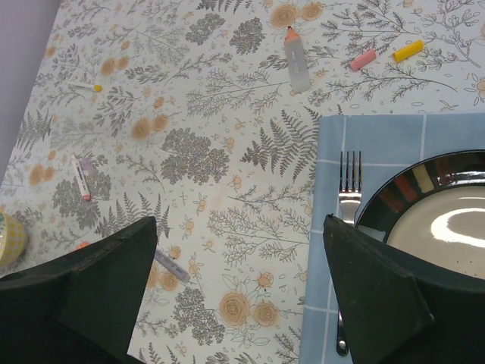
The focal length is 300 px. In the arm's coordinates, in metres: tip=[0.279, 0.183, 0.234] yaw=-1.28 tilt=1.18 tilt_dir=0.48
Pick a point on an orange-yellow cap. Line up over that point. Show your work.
Orange-yellow cap: at (408, 50)
Spot straight below the gripper: (324, 248)
Error right in the image ~ 0.116 m
Error up in the image ~ 0.219 m
Image right, in the arm's axes = (cos(yaw), sin(yaw)) = (cos(-1.28), sin(-1.28)) = (0.287, -0.958)
Image up, in the arm's axes = (-sin(yaw), cos(yaw)) = (0.958, 0.287)
Move = error right * image right + error up * image up = 0.116 * (0.287, -0.958) + 0.219 * (0.958, 0.287) = (0.243, -0.048) m
Goal = tip + move = (0.279, 0.183) + (0.243, -0.048) = (0.522, 0.135) m
Length of the move = sqrt(0.243**2 + (-0.048)**2) = 0.248 m
Lined up already (within 0.02 m)? 0.248 >= 0.02, so no
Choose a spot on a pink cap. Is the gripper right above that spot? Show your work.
Pink cap: at (362, 60)
Spot straight below the gripper: (324, 248)
Error right in the image ~ 0.066 m
Error up in the image ~ 0.224 m
Image right, in the arm's axes = (cos(yaw), sin(yaw)) = (cos(-1.28), sin(-1.28)) = (0.287, -0.958)
Image up, in the arm's axes = (-sin(yaw), cos(yaw)) = (0.958, 0.287)
Move = error right * image right + error up * image up = 0.066 * (0.287, -0.958) + 0.224 * (0.958, 0.287) = (0.234, 0.001) m
Goal = tip + move = (0.279, 0.183) + (0.234, 0.001) = (0.513, 0.184) m
Length of the move = sqrt(0.234**2 + 0.001**2) = 0.234 m
Lined up (within 0.02 m)? 0.234 >= 0.02, so no
